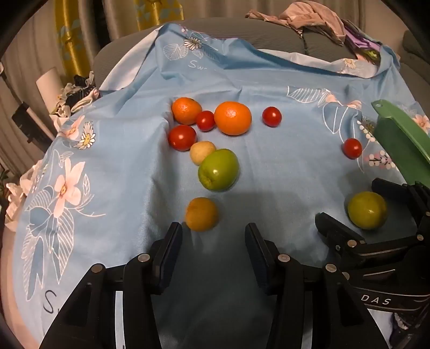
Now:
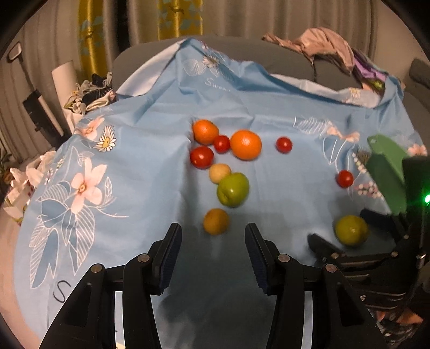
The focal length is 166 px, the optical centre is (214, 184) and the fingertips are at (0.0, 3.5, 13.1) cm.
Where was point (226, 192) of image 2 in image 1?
[208, 173]
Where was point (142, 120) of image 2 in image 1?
[121, 111]
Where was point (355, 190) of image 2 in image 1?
[365, 161]
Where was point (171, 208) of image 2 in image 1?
[143, 198]
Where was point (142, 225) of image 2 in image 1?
[118, 222]
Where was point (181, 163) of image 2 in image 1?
[155, 145]
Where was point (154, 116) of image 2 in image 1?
[134, 103]
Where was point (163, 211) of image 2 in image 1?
[138, 202]
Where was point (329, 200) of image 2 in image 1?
[338, 176]
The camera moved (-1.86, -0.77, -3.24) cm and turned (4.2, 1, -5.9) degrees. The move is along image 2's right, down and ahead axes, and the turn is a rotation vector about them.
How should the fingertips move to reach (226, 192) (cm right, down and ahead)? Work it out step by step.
Same point in image 1: (208, 173)
Lens distortion: small
Without the rotation = (208, 173) rotated by (-4.2, -1, 5.9) degrees = (206, 184)
Parallax in x = 206 − 226 = -20 px
Pixels from centre = 206 − 214 = -8 px
Depth = (focal length × move right − pixels from centre × move ahead) ÷ parallax = (166 × (-1.86) − (-8) × (-3.24)) ÷ (-20) = (-308.76 − 25.92) ÷ (-20) = -334.68 ÷ (-20) = 16.7 cm
Right of the camera = (x − centre x) × depth ÷ focal length = (226 − 214) × 16.7 ÷ 166 = 1.2 cm
Down from the camera = (y − centre y) × depth ÷ focal length = (192 − 184) × 16.7 ÷ 166 = 0.8 cm
Offset = (right, down, depth) − fingertips = (1.2, 0.8, 16.7) − (0.0, 3.5, 13.1) = (1.2, -2.7, 3.6) cm
Between the fingers? no
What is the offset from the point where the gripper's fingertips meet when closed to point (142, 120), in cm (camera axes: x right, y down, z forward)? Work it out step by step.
Same point in image 1: (121, 111)
Lens distortion: too large to triangulate
Depth ≈ 29.0 cm
Right of the camera ≈ -14.3 cm
Down from the camera ≈ -12.6 cm
Offset = (right, down, depth) − fingertips = (-14.3, -12.6, 29.0) − (0.0, 3.5, 13.1) = (-14.3, -16.1, 15.9) cm
Between the fingers? no
